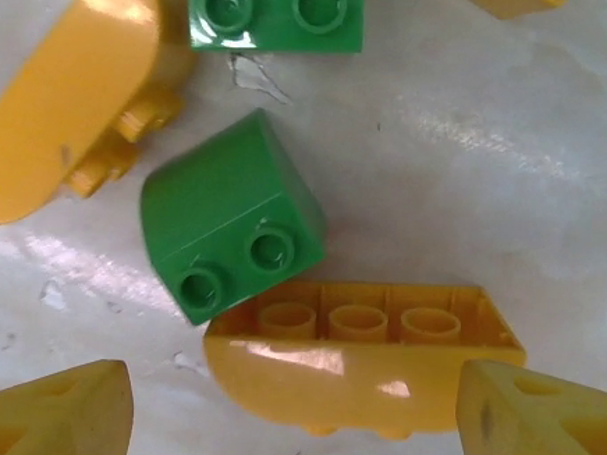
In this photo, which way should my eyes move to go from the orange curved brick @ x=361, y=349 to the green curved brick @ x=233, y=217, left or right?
left

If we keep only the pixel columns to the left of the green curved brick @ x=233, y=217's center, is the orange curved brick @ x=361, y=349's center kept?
no

